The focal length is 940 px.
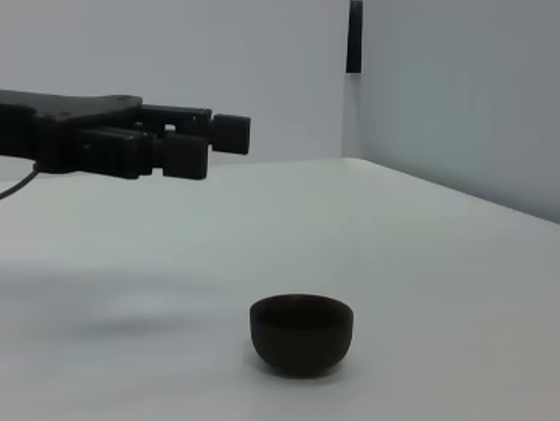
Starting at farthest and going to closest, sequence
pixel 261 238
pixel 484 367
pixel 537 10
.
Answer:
pixel 537 10 > pixel 261 238 > pixel 484 367

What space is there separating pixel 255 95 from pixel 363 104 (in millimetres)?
132

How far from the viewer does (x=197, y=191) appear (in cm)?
82.8

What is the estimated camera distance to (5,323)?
0.506 meters

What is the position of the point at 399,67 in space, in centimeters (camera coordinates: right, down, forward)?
(11.9, -14.2, 93.7)

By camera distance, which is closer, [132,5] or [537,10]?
[537,10]

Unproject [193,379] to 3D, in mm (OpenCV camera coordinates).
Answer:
(-41, 80, 446)

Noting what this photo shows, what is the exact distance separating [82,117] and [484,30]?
48.0 cm

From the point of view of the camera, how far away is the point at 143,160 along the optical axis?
443 millimetres

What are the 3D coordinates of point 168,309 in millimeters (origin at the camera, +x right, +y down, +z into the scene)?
(-64, 57, 536)

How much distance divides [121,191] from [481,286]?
345 millimetres

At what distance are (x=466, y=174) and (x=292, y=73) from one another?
20.6cm

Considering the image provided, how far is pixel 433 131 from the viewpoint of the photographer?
90.2 cm

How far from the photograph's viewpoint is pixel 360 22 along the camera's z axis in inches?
39.18

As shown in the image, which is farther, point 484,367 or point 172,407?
point 484,367

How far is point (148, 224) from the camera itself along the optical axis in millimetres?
716

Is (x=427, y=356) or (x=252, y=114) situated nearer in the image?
(x=427, y=356)

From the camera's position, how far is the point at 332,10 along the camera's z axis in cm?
94.6

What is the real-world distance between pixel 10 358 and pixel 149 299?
10.8 centimetres

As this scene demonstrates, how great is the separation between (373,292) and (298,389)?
0.153m

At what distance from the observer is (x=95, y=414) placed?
40.9 centimetres

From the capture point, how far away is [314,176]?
0.916m

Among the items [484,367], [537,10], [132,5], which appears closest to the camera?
[484,367]
